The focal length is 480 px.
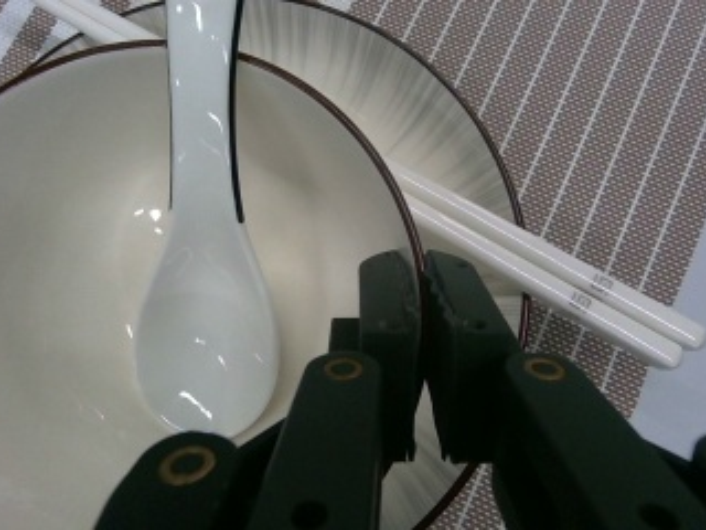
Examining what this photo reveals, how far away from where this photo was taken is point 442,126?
0.493ft

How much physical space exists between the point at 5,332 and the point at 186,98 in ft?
0.276

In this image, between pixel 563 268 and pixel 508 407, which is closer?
pixel 508 407

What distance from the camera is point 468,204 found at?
138mm

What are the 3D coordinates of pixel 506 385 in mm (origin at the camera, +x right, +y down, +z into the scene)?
(23, 18, 70)

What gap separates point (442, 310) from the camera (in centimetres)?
8.2

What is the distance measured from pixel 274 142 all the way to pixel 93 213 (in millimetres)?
64

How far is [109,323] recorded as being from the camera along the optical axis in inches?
6.41

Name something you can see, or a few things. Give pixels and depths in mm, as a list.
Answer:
- bowl (36, 221): 135 mm
- plate (422, 100): 151 mm
- spoon (201, 321): 148 mm

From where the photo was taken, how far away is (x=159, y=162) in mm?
145

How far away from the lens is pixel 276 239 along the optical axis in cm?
16.3

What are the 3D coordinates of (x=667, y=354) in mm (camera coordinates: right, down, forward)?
(81, 23, 120)

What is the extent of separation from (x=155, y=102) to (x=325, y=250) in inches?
2.50

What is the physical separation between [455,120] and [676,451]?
13.1cm

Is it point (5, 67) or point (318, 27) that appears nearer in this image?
point (318, 27)

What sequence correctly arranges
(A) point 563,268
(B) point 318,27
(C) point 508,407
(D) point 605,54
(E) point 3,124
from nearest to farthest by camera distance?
(C) point 508,407 → (E) point 3,124 → (A) point 563,268 → (B) point 318,27 → (D) point 605,54

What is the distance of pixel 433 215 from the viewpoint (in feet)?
0.459

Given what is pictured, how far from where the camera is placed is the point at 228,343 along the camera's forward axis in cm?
15.1
